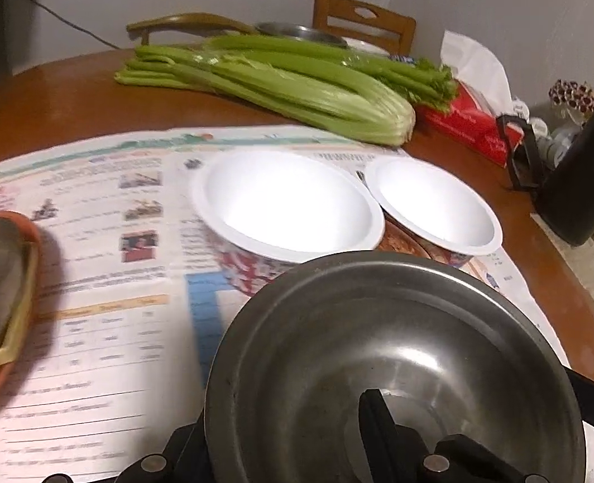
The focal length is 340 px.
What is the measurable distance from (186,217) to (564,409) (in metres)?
0.25

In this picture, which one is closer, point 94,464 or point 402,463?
point 402,463

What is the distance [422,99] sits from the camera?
1.313ft

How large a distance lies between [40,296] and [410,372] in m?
0.21

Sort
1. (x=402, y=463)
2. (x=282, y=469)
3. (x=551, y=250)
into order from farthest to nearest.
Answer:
1. (x=551, y=250)
2. (x=282, y=469)
3. (x=402, y=463)

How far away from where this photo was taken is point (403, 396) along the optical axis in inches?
5.48

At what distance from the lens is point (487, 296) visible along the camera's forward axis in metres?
0.14

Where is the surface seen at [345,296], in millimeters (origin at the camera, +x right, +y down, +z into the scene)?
(19, 22, 137)

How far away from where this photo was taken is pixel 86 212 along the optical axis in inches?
8.71

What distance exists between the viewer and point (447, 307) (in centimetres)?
14.5

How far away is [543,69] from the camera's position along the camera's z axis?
26.96 inches

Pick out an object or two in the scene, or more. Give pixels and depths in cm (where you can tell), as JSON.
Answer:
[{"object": "steel bowl", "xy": [397, 412]}, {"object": "newspaper", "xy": [95, 273], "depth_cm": 18.7}]

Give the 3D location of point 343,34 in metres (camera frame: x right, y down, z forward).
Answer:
(0.165, -0.784, 1.116)

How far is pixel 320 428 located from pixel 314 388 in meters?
0.02

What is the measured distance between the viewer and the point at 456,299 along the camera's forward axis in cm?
14.3

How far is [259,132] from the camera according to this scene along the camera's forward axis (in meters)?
0.34

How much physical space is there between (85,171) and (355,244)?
235mm

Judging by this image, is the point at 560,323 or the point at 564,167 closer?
the point at 560,323
